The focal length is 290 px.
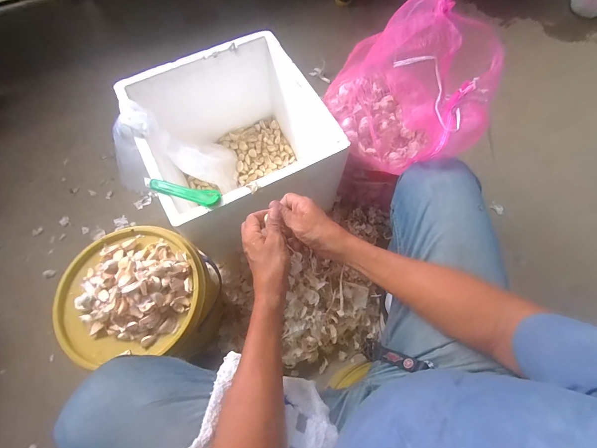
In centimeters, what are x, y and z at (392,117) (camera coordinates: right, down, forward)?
(23.0, -26.0, 72.2)

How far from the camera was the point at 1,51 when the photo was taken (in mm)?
1113

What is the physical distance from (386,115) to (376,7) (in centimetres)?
101.7

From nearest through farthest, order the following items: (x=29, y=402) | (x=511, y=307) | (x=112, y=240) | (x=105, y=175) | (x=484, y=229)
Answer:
(x=511, y=307) < (x=484, y=229) < (x=112, y=240) < (x=29, y=402) < (x=105, y=175)

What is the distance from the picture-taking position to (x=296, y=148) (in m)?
0.896

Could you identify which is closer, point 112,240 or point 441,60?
point 441,60

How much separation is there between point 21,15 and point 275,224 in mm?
1500

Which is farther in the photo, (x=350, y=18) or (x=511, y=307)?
(x=350, y=18)

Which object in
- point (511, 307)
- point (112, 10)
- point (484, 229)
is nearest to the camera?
point (511, 307)

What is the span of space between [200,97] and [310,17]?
41.29 inches

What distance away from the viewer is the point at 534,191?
1.019 m

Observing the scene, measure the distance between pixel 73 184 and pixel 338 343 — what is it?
100.5cm

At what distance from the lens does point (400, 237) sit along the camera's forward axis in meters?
0.515

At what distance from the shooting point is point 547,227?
1011 millimetres

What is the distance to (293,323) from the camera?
744 millimetres

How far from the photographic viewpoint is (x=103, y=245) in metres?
0.595

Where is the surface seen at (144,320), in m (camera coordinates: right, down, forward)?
(-0.279, 0.174, 0.534)

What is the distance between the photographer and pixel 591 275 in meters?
0.958

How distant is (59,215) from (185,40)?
3.506 ft

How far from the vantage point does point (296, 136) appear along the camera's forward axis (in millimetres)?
850

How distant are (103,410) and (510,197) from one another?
1284 millimetres

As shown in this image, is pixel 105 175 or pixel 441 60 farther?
pixel 105 175

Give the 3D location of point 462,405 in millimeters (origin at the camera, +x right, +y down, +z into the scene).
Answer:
(153, 169, 275)
